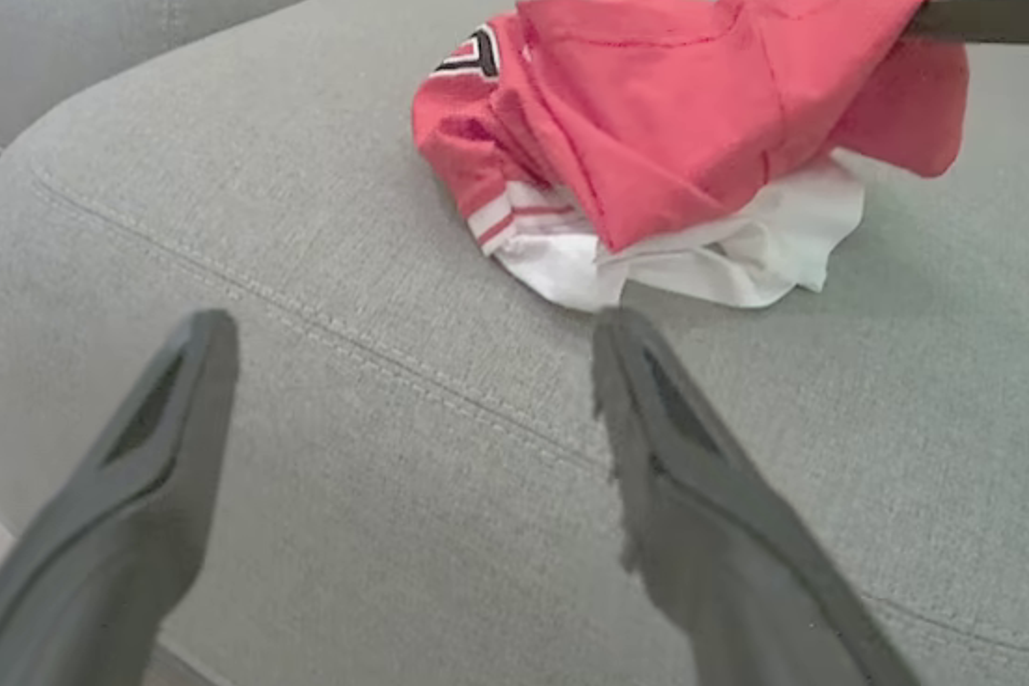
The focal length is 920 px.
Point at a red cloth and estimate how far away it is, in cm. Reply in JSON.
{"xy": [645, 99], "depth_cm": 35.8}
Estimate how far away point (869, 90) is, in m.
0.372
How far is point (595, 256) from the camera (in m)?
0.350
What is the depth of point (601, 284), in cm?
35.2
